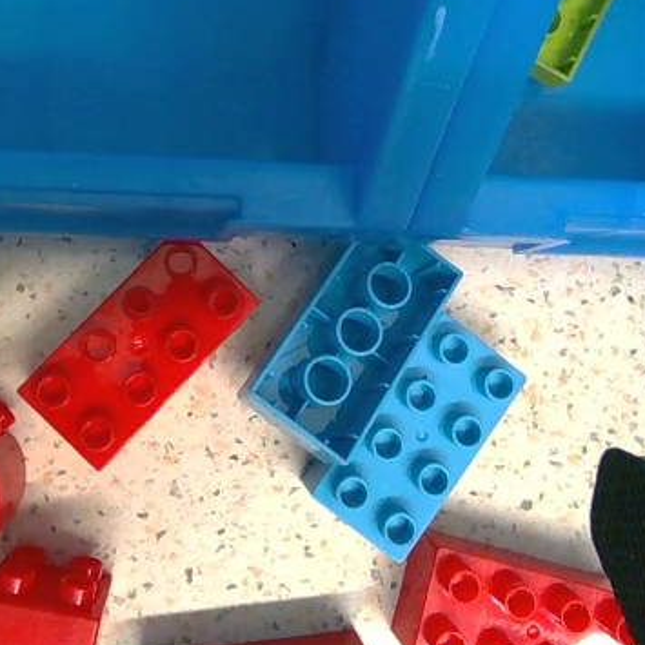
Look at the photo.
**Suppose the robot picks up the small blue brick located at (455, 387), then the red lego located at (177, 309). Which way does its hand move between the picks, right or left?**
left

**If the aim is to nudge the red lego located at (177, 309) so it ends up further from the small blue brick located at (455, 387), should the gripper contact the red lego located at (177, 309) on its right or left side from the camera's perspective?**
right

